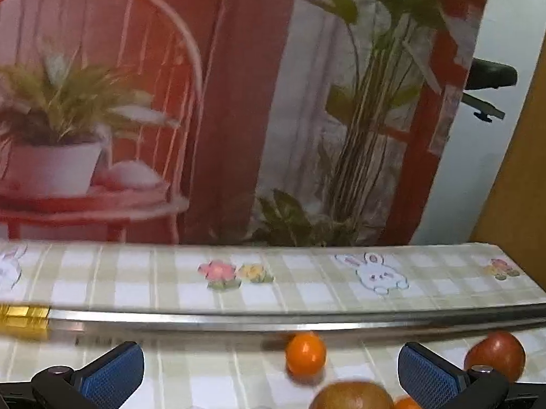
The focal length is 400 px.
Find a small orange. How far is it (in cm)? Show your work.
Position in the image: (307, 349)
Endpoints: (305, 332), (305, 377)
Apparent size = 377 - 332 = 45 px
True size ~ 3.8 cm
Distance from the camera = focal length * true size / apparent size = 400 * 3.8 / 45 = 33.8 cm
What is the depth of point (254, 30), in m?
0.507
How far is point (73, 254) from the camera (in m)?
0.413
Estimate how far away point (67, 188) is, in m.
0.548
